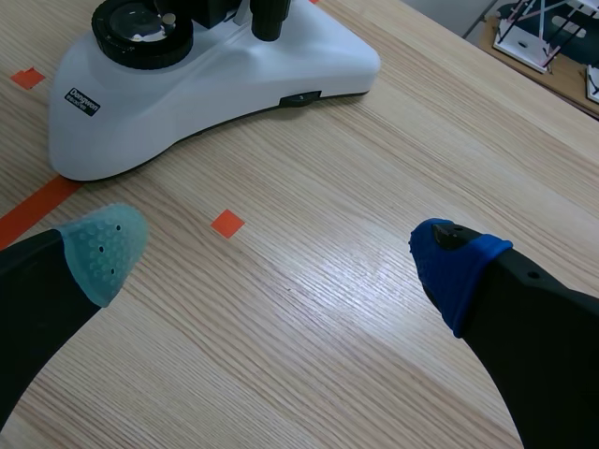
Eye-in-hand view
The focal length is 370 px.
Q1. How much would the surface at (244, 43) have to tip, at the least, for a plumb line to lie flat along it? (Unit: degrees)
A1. 62

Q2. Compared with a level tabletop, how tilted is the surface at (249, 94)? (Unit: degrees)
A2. 89

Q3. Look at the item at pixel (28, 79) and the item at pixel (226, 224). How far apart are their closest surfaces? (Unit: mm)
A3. 194

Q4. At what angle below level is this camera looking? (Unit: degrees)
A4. 63

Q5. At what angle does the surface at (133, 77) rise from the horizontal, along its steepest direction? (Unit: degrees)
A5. 29

